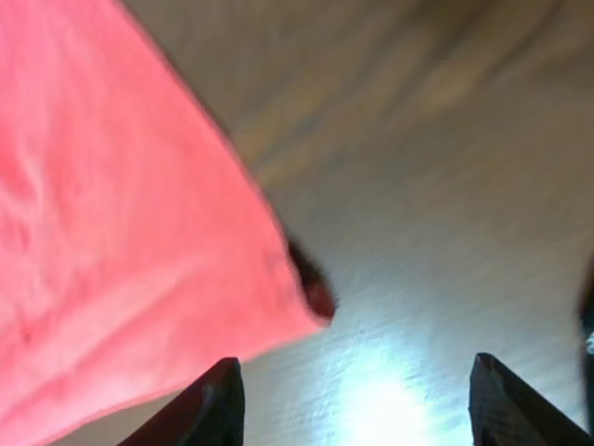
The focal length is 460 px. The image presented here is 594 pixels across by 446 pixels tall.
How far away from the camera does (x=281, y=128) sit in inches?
9.23

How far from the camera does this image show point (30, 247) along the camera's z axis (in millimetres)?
299

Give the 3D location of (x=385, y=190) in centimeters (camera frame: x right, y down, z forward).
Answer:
(4.3, -1.6, 22.0)

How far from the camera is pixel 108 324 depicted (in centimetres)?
28.8

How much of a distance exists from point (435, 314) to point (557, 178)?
0.09 m

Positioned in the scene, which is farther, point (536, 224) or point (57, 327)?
point (57, 327)

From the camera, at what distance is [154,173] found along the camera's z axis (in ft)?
0.86

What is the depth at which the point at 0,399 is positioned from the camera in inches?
12.86

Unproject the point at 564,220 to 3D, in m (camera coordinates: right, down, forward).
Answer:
(0.120, -0.001, 0.194)

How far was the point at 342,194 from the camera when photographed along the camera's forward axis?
8.98 inches

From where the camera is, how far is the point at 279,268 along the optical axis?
245 mm

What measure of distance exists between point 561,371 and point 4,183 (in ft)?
1.07

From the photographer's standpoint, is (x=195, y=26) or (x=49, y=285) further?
(x=49, y=285)

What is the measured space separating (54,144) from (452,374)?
25.2cm

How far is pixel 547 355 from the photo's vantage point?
20.4 centimetres

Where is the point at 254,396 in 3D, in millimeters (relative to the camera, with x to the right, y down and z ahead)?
(-23, 97, 262)

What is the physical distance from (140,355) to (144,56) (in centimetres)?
16.9

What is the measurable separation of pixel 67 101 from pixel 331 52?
15.4 centimetres

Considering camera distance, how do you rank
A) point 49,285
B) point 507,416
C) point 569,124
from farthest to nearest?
point 49,285
point 569,124
point 507,416

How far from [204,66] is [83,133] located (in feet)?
0.27

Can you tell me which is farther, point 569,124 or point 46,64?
point 46,64

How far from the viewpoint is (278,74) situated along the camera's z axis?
231mm

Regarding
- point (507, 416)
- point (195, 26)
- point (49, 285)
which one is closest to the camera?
point (507, 416)
